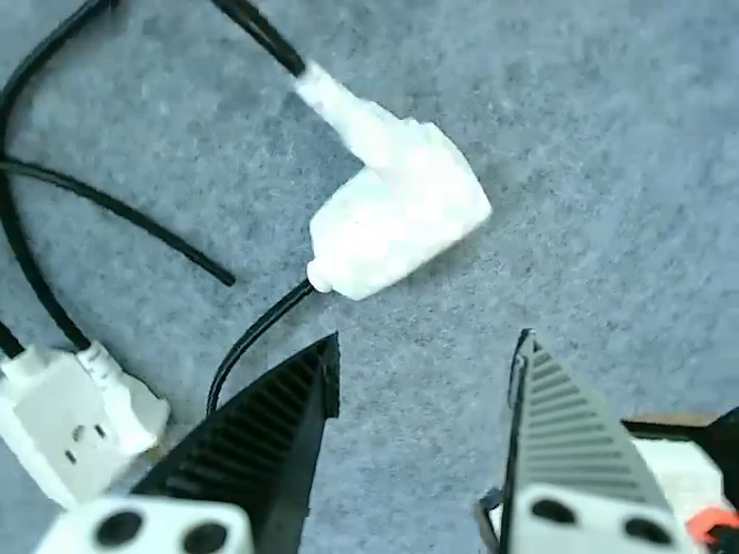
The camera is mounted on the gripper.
Question: Estimate how far from the lens the outlet socket seen at x=64, y=421 is. [inches] Roughly is fine. Reply in plain English.
Answer: The z-distance from the camera to the outlet socket seen at x=64, y=421 is 7 in.

Question: I want to know how far the grey carpet seen at x=601, y=139 is from the camera. [inches] Roughly is fine. Reply in plain English.
Answer: The picture puts the grey carpet seen at x=601, y=139 at a depth of 6 in.

Question: what depth is the white plug seen at x=398, y=214 at
[inches] Roughly is fine. Reply in plain English.
Answer: The distance from the camera to the white plug seen at x=398, y=214 is 6 in.

Question: Distance of point x=531, y=46 from the lens? [inches] Roughly is fine. Reply in plain English.
Answer: As far as I can tell, point x=531, y=46 is 6 in from the camera.

Question: At what distance from the camera does point x=505, y=196 appear? [inches] Roughly is fine. Reply in plain English.
Answer: From where the picture was taken, point x=505, y=196 is about 7 in away.

Question: is point x=696, y=117 further away than 4 in from cam
Answer: yes

Question: Checking: how far is point x=62, y=89 from my camera right now? [inches] Roughly is fine. Reply in plain English.
Answer: The z-distance from the camera to point x=62, y=89 is 6 in.

